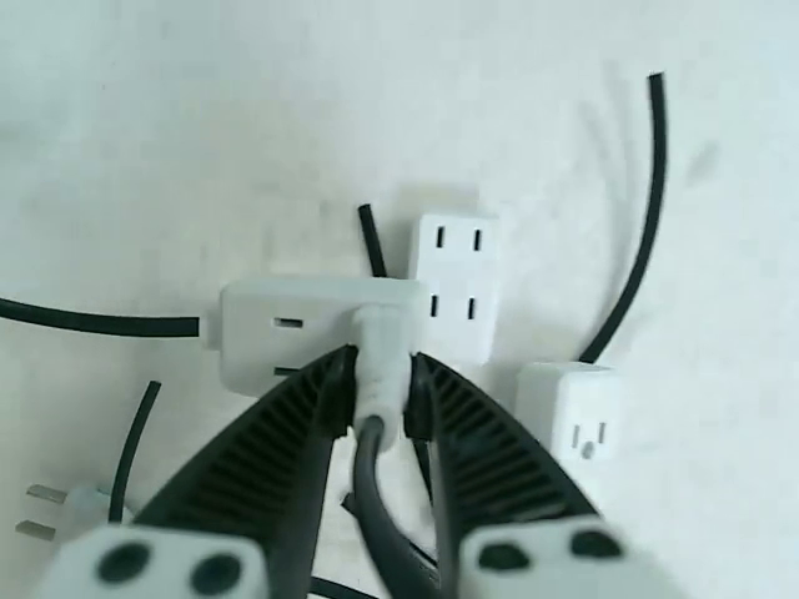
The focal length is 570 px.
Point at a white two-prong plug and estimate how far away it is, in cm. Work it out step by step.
Pixel: (381, 356)
Opposite edges: (356, 378), (410, 378)
Size in pixels = 410 - 356 = 54 px
True size ≈ 1.2 cm
Distance = focal length × true size / size in pixels = 570 × 1.2 / 54 = 12.7 cm
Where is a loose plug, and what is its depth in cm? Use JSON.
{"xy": [83, 509], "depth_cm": 19.8}
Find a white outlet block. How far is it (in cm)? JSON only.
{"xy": [289, 332], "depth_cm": 14.6}
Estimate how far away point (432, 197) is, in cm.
20.6
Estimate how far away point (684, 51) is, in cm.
20.6
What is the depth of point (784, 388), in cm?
20.3
